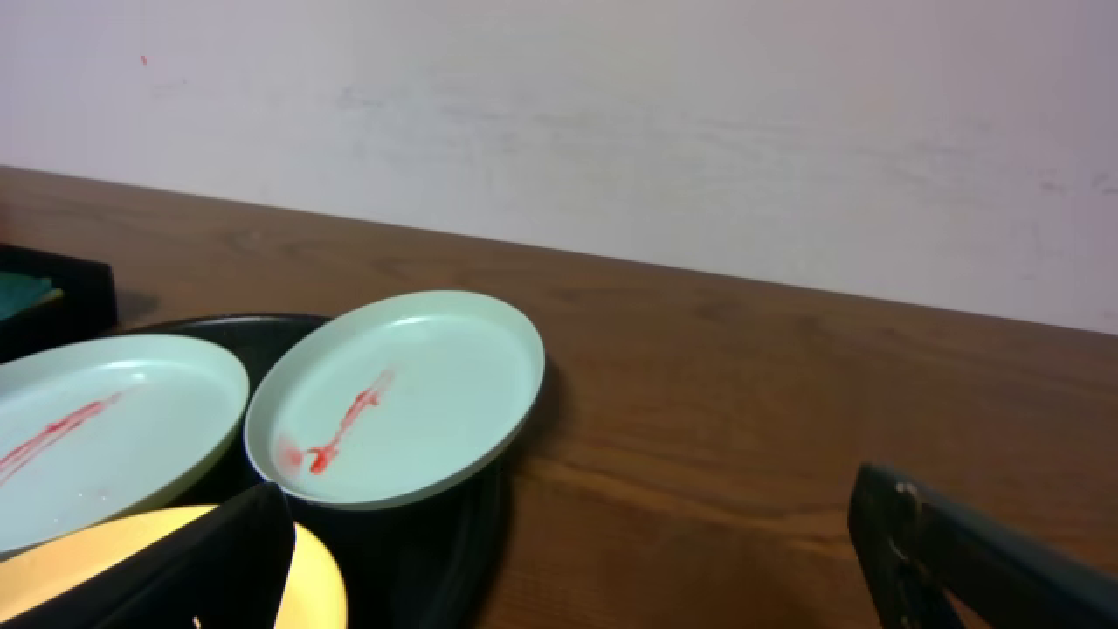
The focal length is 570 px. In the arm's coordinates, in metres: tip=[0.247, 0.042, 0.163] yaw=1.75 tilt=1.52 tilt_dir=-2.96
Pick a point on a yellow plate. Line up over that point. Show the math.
Yellow plate: pixel (41, 573)
Going straight down, the gripper lands: below the picture
Offset right in the picture ≈ -0.220 m
Offset up in the picture ≈ 0.098 m
Picture right, in the arm's axes = (cos(yaw), sin(yaw)) = (cos(1.75), sin(1.75)) = (-0.178, 0.984)
Picture up, in the arm's axes = (-sin(yaw), cos(yaw)) = (-0.984, -0.178)
Move = offset right × picture right + offset up × picture up = -0.220 × (-0.178, 0.984) + 0.098 × (-0.984, -0.178) = (-0.057, -0.234) m
New position = tip + move = (0.247, 0.042) + (-0.057, -0.234) = (0.190, -0.192) m
Distance to move = √((-0.057)² + (-0.234)²) = 0.241 m
Already lined up (within 0.02 m)? 0.241 ≥ 0.02, so no
